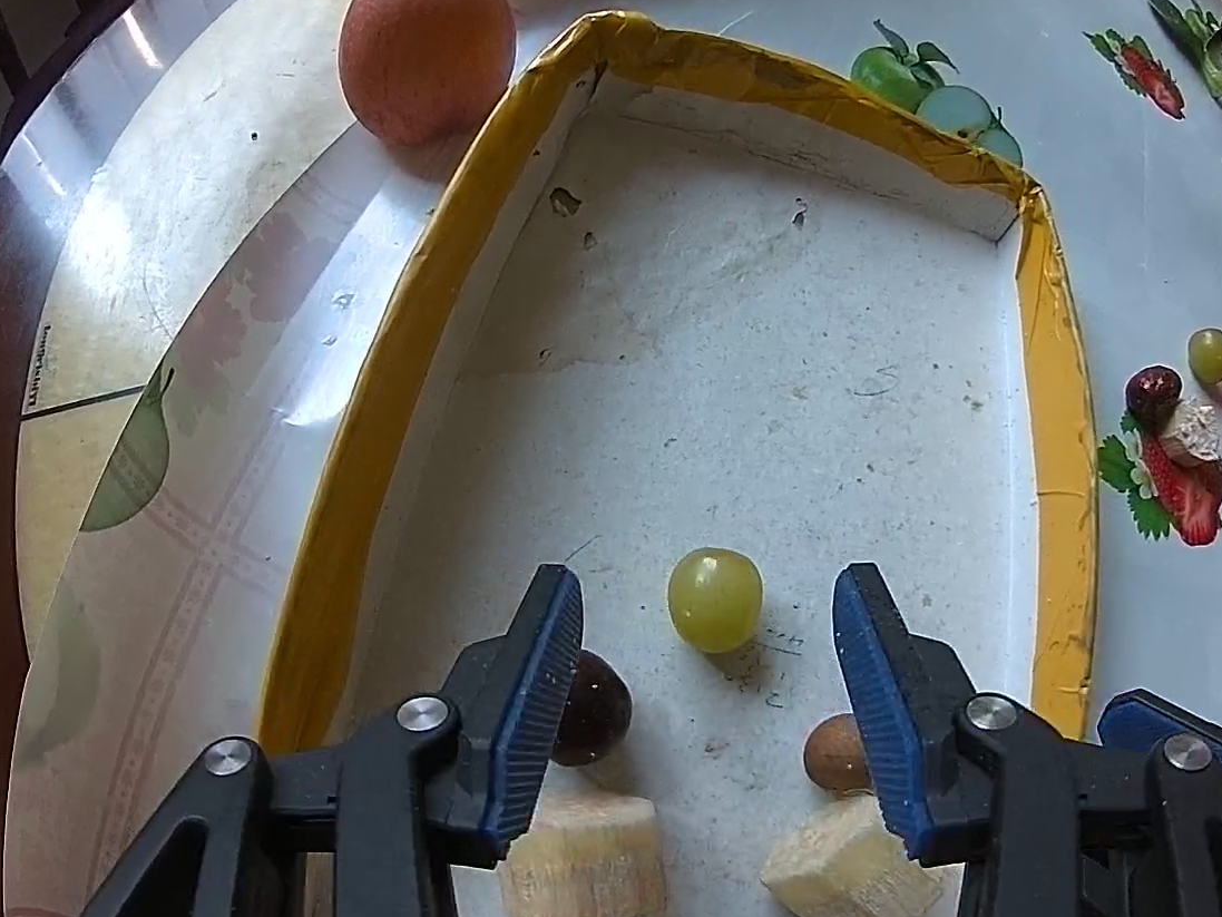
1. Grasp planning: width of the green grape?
23 millimeters
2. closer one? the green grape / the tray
the green grape
